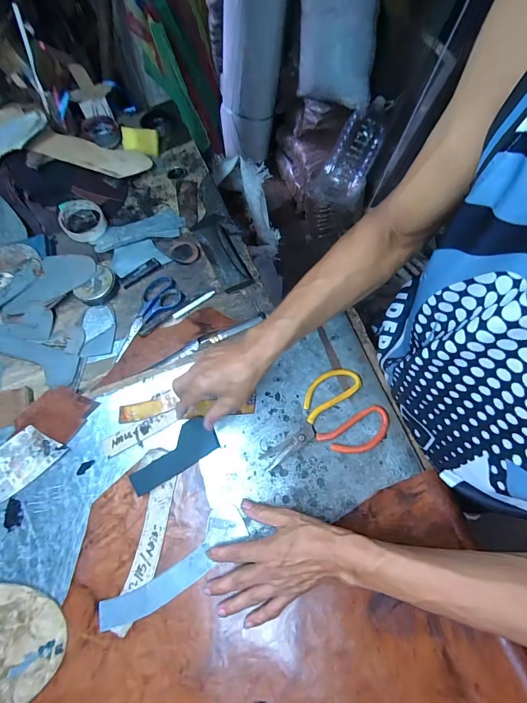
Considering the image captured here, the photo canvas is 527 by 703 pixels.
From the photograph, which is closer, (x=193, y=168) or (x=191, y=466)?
(x=191, y=466)

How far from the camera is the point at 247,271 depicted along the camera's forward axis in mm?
602

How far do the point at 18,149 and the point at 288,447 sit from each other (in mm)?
809

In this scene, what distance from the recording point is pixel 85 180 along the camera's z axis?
0.71 m

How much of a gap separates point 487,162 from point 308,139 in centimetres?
169.8

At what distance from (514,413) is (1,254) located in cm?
83.1

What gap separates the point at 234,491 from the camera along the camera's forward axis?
0.44m

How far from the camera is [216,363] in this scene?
16.12 inches

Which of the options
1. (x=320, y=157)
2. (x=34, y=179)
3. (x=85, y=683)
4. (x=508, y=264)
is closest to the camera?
(x=508, y=264)

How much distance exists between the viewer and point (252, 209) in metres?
0.93

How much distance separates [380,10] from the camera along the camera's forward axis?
1.33 meters

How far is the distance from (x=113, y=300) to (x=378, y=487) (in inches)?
21.28

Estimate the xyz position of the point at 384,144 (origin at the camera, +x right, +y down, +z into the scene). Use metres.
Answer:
(0.550, -0.942, 1.465)

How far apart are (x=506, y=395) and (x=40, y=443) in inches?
22.71

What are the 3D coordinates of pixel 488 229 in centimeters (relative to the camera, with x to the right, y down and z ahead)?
(14.7, -8.0, 21.1)

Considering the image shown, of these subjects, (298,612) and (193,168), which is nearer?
(298,612)

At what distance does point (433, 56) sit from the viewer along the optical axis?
126.1 cm

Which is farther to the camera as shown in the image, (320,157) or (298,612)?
(320,157)

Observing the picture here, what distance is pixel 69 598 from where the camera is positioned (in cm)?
40.4

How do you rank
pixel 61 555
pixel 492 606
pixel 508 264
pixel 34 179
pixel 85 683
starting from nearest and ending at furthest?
pixel 508 264
pixel 492 606
pixel 85 683
pixel 61 555
pixel 34 179

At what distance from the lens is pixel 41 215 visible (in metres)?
0.69

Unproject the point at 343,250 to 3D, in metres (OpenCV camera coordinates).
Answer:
(0.097, -0.122, 0.391)

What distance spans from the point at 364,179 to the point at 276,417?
1.45 meters
